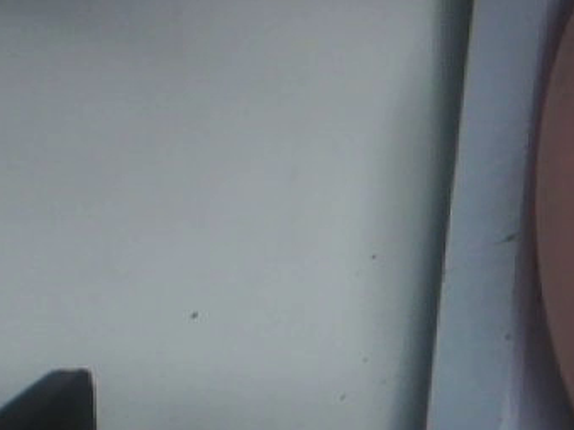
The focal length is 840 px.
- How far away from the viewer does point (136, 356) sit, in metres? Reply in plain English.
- The estimated depth of point (136, 356) from the camera is 0.218 metres.
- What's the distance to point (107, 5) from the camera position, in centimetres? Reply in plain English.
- Point (107, 5) has a depth from the camera of 21.3 centimetres.
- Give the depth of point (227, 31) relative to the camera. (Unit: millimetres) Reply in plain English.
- Relative to the camera, point (227, 31) sits at a depth of 233 millimetres.
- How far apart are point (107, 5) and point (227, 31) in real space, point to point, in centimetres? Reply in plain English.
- Taking depth into account, point (107, 5) and point (227, 31) are 3.4 centimetres apart.
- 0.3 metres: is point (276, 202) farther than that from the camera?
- No
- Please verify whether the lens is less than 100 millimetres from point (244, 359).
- No
